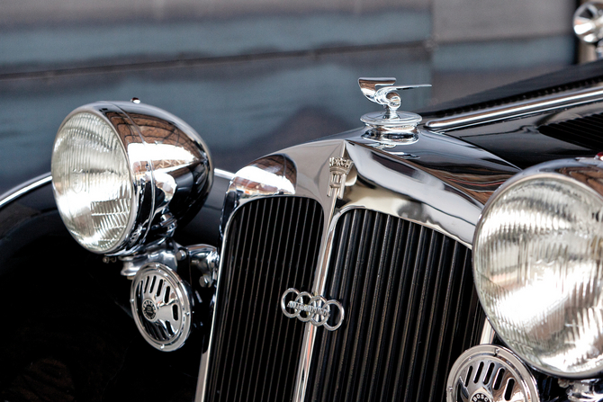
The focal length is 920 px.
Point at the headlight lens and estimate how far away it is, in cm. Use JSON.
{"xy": [92, 183], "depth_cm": 147.2}
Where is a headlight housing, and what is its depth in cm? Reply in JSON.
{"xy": [128, 174], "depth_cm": 144.0}
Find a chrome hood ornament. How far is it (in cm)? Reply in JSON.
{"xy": [390, 104], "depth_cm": 139.4}
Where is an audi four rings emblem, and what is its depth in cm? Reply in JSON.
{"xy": [311, 308], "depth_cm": 135.5}
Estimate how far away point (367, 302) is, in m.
1.323
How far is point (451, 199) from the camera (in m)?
1.269
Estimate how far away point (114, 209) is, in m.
1.464
